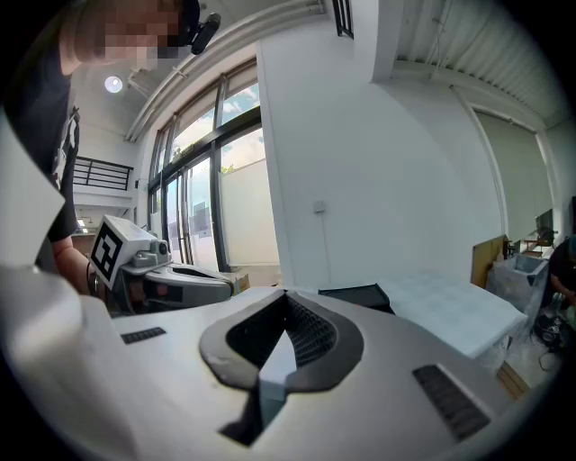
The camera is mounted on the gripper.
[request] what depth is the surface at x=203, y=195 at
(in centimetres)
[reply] About 183.5 centimetres.
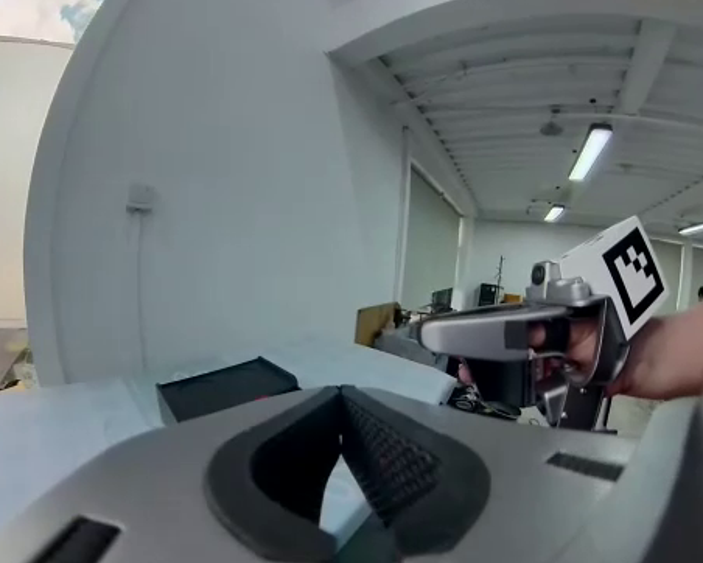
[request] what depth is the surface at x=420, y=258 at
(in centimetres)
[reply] About 333.8 centimetres.
